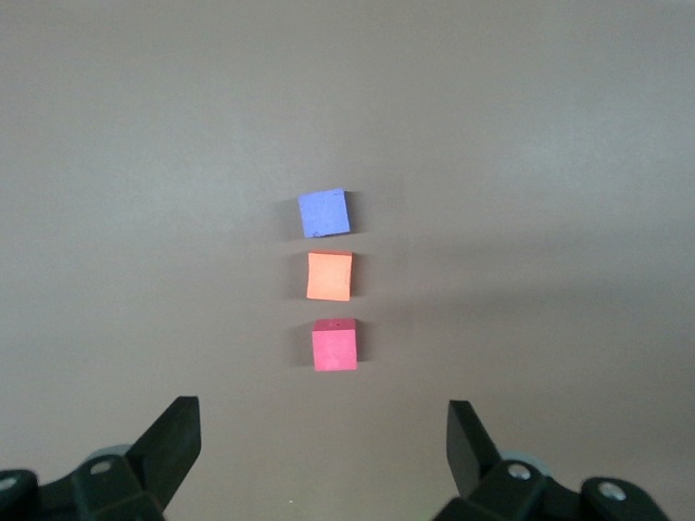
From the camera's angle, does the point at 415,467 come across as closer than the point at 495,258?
No

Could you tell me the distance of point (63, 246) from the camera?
2.077 ft

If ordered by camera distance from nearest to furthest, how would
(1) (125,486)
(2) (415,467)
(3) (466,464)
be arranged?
(1) (125,486), (3) (466,464), (2) (415,467)

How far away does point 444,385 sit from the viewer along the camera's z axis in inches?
25.93

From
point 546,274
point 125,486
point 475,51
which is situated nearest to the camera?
point 125,486

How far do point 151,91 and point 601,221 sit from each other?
27.12 inches

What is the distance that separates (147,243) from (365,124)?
37.2 cm

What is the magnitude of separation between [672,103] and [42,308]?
0.990 metres

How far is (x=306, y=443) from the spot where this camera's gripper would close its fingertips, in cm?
55.9

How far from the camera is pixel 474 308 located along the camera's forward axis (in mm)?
643

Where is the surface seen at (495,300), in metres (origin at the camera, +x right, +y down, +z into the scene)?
(0.221, 0.053, 0.641)

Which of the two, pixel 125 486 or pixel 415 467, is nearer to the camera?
pixel 125 486

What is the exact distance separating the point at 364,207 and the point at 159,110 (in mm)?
331

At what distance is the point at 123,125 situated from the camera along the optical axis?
610mm

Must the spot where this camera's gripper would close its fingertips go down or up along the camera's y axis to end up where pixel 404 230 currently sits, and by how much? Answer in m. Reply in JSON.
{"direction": "up", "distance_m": 0.114}

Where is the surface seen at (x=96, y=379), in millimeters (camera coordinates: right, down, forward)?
(-403, 181, 660)

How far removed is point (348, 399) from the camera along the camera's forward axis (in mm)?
663

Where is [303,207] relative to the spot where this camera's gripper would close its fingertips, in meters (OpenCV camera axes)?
(-0.053, -0.139, 0.400)

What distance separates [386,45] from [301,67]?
0.125 meters

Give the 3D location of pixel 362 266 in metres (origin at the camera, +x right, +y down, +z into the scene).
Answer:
(0.017, 0.002, 0.636)

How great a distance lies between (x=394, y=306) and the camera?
0.643 metres

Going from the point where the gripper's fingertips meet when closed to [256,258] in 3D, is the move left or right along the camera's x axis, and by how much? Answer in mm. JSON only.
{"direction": "left", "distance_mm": 132}

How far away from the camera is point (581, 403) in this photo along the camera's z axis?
0.661 metres

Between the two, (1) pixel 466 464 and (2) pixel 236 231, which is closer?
(1) pixel 466 464

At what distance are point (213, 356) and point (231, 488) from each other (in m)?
0.227

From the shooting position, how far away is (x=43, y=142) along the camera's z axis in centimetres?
61.3

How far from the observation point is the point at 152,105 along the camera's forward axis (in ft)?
1.990
